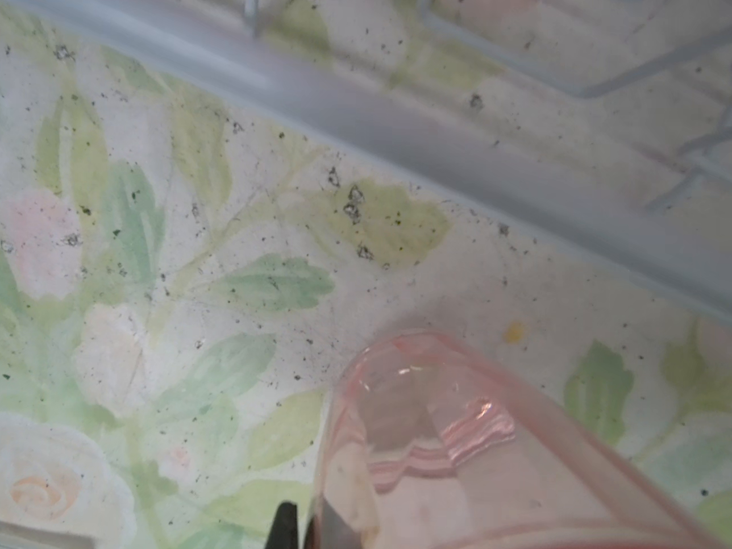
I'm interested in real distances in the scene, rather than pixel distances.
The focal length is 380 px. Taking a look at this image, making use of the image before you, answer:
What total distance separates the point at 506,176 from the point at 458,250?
0.030 m

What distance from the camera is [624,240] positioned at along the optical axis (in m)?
0.162

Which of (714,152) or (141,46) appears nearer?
(141,46)

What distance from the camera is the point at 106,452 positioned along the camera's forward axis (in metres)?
0.143

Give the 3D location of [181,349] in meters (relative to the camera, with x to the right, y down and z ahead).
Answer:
(-0.075, 0.028, 0.143)

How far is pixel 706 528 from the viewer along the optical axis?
0.183 metres

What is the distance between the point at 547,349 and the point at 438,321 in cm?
4.5

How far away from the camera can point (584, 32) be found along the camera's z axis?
15.0 cm

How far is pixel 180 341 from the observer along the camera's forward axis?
142 mm

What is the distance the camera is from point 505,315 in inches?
6.27

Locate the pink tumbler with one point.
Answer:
[511, 476]

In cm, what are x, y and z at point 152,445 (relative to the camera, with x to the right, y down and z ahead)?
(-9.1, 6.8, 14.5)

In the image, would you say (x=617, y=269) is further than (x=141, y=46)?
Yes

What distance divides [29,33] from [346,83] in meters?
0.112

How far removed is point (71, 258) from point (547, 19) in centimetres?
19.0

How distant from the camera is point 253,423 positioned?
150mm

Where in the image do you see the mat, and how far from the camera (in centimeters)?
(70, 240), 13.2 centimeters

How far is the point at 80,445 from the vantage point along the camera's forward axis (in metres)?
0.141
